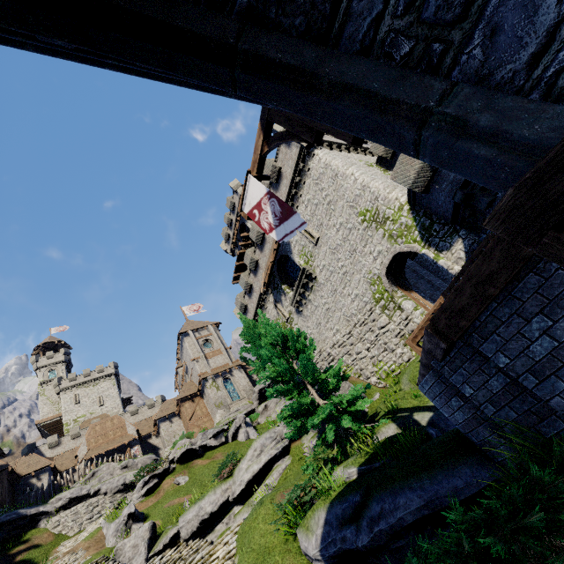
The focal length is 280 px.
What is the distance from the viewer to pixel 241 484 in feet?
48.0

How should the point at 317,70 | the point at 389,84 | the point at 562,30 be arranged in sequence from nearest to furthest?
the point at 562,30, the point at 389,84, the point at 317,70

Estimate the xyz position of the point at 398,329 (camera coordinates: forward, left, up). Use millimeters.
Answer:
(16625, -6884, -2779)

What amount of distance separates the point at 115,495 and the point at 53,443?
100 ft

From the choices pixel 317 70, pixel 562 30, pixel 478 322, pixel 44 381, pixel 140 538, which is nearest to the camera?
pixel 562 30

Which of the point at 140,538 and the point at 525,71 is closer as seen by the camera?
the point at 525,71

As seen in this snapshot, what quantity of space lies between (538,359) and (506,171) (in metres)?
3.34

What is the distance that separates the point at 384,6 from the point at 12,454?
12041 centimetres

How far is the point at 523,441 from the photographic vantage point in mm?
4004

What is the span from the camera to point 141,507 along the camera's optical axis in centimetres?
2020

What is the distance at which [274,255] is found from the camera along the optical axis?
2478 centimetres

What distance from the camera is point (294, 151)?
834 inches

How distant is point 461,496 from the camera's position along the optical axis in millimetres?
5129

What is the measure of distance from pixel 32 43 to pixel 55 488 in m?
37.9

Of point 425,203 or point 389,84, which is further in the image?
point 425,203

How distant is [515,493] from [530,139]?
11.8 feet

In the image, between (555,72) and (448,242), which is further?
(448,242)

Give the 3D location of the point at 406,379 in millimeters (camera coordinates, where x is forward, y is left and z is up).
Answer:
(13484, -5963, -4656)

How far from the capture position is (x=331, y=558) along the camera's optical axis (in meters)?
6.73

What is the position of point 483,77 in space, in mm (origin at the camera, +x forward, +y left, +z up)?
(1747, -1248, 1269)

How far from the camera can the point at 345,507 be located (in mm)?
6855

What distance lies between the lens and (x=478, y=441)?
204 inches

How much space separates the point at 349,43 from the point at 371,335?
17860 mm
